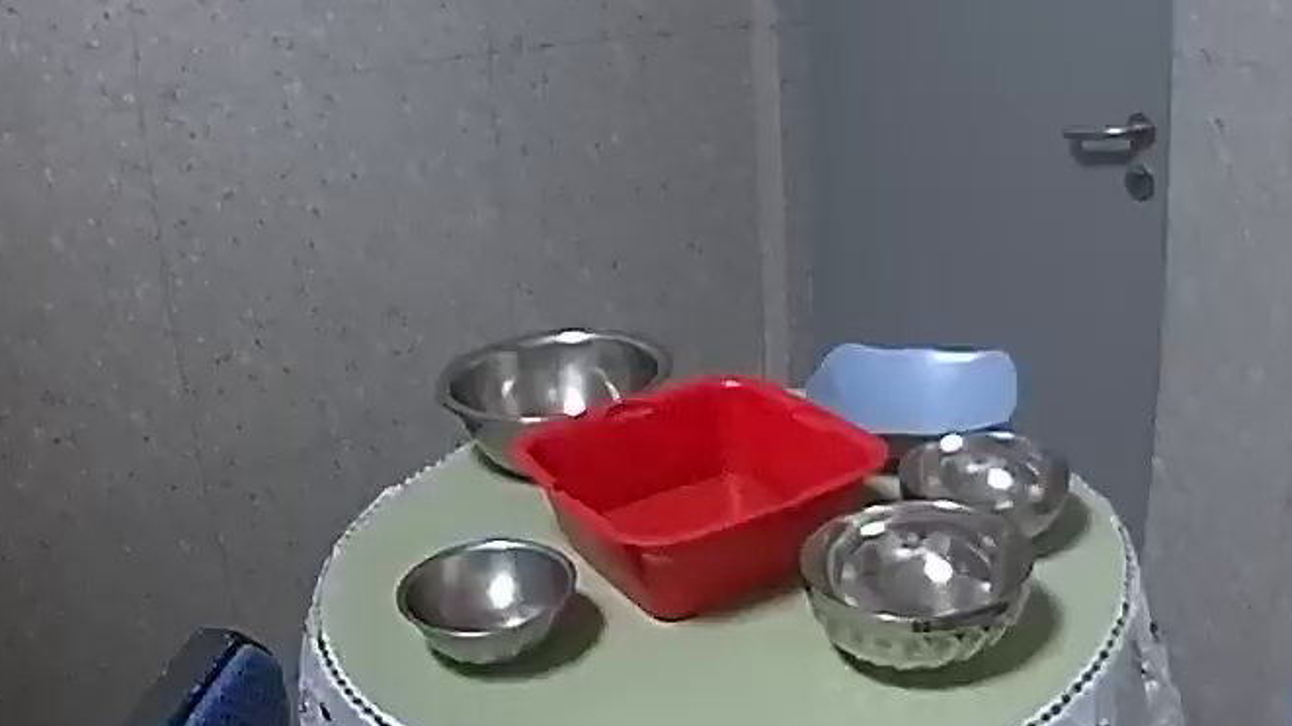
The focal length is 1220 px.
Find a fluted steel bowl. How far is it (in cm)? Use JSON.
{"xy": [912, 580], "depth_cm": 74.9}
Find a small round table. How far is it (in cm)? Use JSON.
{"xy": [723, 709], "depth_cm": 67.8}
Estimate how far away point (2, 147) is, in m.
1.53
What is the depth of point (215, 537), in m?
1.85
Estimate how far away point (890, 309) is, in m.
2.31
